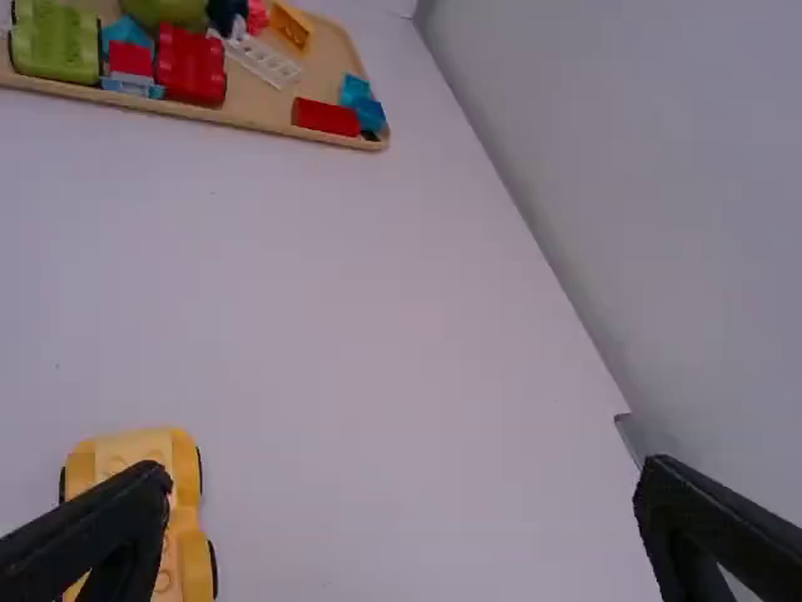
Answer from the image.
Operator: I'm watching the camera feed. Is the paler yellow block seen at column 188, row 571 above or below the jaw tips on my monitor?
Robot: In the picture, the paler yellow block seen at column 188, row 571 is below the jaw tips.
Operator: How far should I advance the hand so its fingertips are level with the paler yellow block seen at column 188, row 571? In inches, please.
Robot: 2.9 inches.
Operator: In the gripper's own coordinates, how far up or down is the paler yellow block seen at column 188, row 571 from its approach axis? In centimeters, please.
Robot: Shift 12.7 centimeters down.
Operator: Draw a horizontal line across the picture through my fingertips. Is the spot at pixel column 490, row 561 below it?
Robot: Yes.
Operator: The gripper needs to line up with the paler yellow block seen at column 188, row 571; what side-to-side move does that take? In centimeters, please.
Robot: 9.6 centimeters to the left, roughly.
